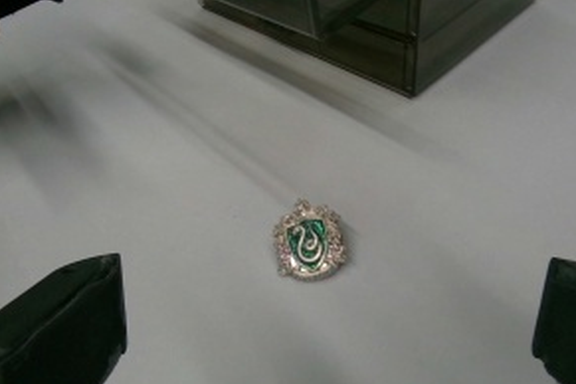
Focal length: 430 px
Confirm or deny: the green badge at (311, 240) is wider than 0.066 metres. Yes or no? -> no
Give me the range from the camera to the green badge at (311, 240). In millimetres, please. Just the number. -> 200
